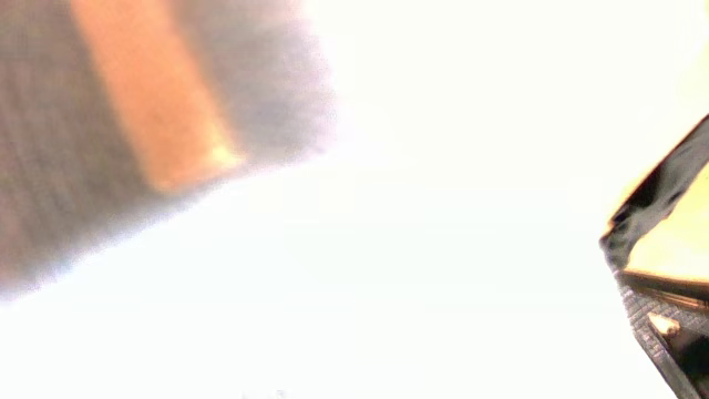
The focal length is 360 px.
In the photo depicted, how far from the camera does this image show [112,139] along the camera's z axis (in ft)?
0.270

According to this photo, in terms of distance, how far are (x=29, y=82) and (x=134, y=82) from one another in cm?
1.8

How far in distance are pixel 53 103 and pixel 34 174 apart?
0.018m

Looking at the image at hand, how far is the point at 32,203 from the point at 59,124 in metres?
0.021

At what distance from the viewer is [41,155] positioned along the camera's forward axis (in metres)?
0.076

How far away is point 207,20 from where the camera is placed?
0.080 meters

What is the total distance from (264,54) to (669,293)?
243 millimetres

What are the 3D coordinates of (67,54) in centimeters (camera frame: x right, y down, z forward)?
(-5.7, -2.8, 7.0)

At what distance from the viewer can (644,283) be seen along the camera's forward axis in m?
0.206

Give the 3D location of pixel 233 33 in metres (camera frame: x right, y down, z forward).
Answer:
(-0.030, -0.040, 0.086)

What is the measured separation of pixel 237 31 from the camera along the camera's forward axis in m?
0.086

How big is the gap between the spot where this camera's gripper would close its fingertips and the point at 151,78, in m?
0.077

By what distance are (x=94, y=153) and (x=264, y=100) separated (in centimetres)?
4.2

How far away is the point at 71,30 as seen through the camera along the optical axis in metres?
0.068

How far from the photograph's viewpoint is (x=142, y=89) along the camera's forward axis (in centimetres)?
8.0

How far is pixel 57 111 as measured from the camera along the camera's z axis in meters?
0.073

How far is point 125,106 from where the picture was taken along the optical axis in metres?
0.080

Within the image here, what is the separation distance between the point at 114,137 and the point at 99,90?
0.037 feet

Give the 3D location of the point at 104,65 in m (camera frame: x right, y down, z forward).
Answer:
(-0.052, -0.028, 0.074)
